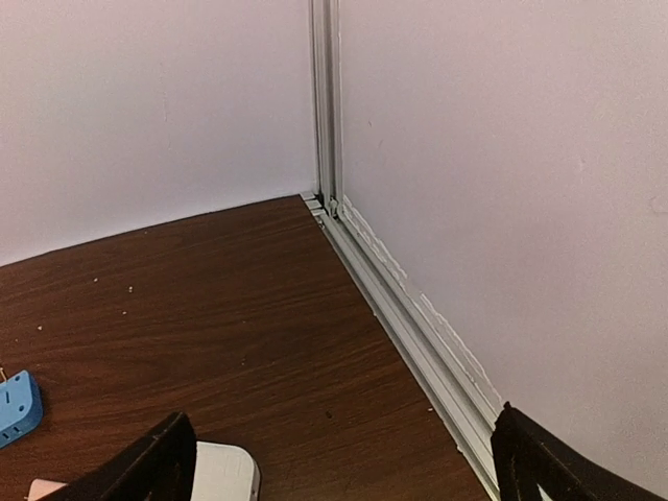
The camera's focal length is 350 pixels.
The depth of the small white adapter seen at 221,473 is 6 inches.
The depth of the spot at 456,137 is 9 inches.
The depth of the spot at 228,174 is 18 inches.
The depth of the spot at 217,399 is 9 inches.
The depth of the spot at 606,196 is 5 inches.
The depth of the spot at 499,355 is 9 inches.
